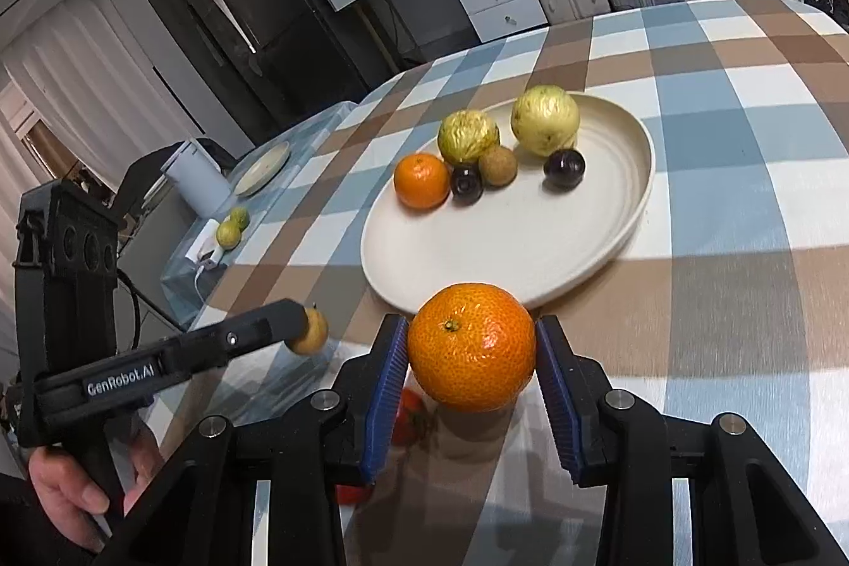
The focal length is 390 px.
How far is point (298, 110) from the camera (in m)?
2.518
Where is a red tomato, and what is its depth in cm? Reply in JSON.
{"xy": [411, 418], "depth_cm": 16.1}
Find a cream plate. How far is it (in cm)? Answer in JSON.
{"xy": [260, 172], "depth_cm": 91.1}
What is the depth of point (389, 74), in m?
2.302
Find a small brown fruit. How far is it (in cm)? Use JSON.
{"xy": [499, 167], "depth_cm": 26.0}
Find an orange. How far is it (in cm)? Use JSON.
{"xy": [471, 341], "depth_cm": 10.5}
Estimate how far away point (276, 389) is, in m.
0.236
